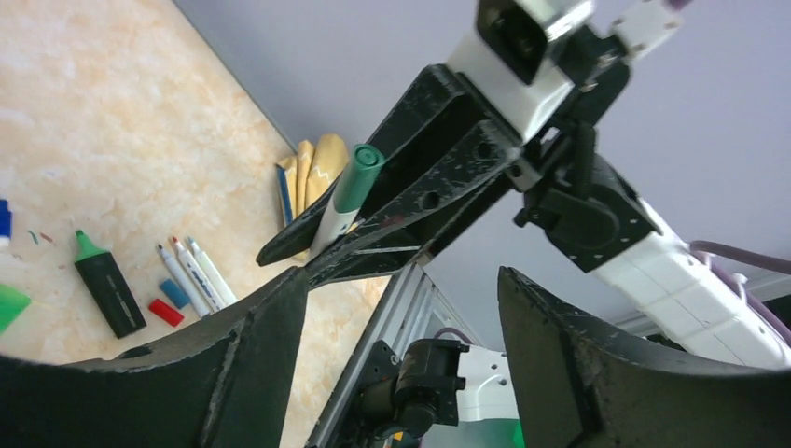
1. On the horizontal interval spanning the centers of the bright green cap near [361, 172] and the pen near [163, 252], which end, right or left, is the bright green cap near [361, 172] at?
right
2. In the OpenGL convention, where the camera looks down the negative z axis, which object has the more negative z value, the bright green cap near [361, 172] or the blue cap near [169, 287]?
the blue cap
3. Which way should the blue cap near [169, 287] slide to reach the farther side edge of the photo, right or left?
right
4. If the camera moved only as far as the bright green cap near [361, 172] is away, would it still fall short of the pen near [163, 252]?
yes
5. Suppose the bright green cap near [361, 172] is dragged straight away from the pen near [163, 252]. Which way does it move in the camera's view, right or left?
right
